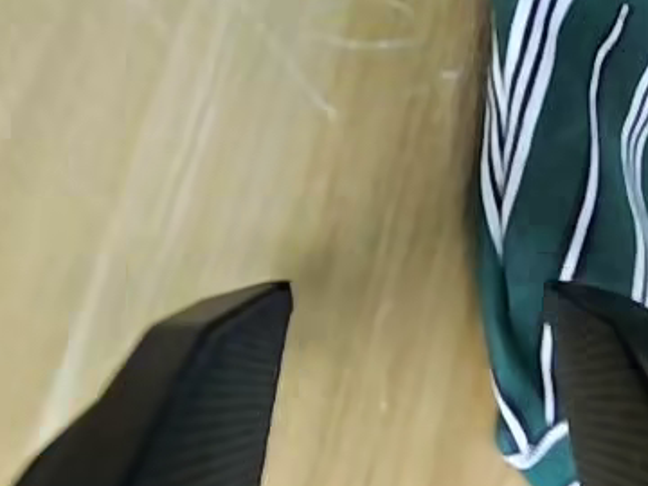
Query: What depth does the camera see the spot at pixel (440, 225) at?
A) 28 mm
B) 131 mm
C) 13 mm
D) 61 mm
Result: B)
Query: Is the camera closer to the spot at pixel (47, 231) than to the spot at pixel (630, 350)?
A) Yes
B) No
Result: B)
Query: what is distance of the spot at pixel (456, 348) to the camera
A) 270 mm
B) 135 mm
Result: B)
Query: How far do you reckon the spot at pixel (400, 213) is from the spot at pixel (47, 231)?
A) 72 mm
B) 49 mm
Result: A)
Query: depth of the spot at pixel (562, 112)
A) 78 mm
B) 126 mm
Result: B)
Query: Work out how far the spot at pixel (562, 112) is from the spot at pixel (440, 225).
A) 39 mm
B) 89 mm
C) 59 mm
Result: A)
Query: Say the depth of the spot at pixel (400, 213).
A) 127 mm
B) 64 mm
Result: A)
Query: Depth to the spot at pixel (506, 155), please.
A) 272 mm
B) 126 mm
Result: B)
